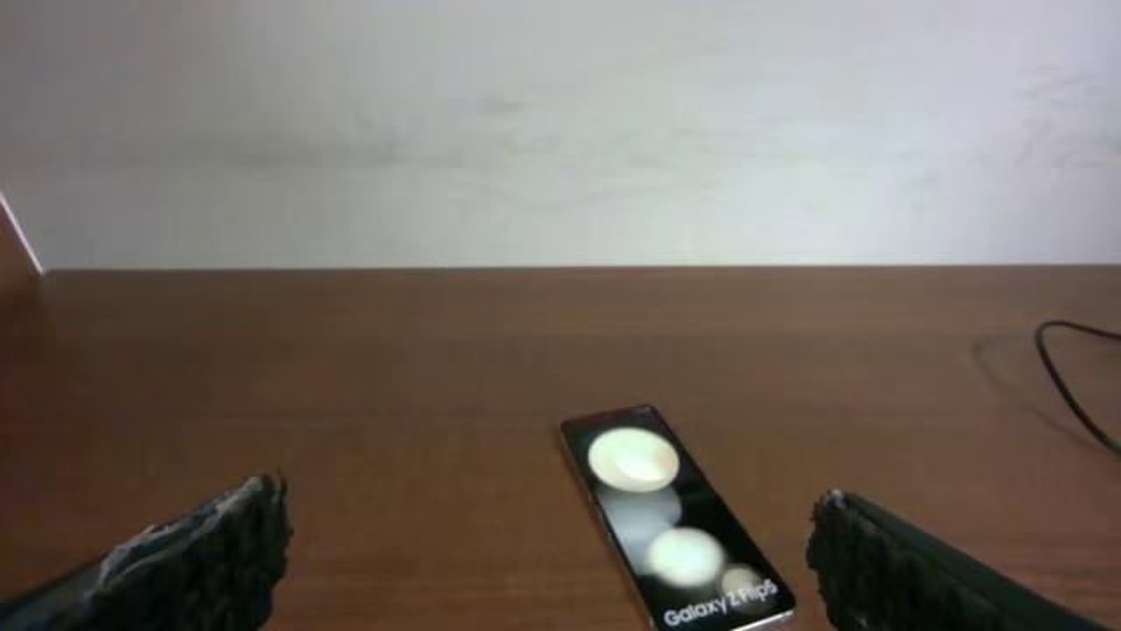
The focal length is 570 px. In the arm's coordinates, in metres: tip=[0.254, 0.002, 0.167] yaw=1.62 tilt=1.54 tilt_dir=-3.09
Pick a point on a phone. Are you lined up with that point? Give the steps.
Phone: at (710, 586)
Spot straight below the gripper: below the image
Offset right in the image ≈ 0.071 m
Offset up in the image ≈ 0.118 m
Image right, in the arm's axes = (cos(yaw), sin(yaw)) = (cos(1.62), sin(1.62)) = (-0.049, 0.999)
Image up, in the arm's axes = (-sin(yaw), cos(yaw)) = (-0.999, -0.049)
Move = offset right * image right + offset up * image up = 0.071 * (-0.049, 0.999) + 0.118 * (-0.999, -0.049) = (-0.121, 0.065) m
New position = tip + move = (0.254, 0.002) + (-0.121, 0.065) = (0.133, 0.067) m
Distance to move = sqrt((-0.121)^2 + 0.065^2) = 0.137 m
Lined up (within 0.02 m)? 0.137 >= 0.02, so no
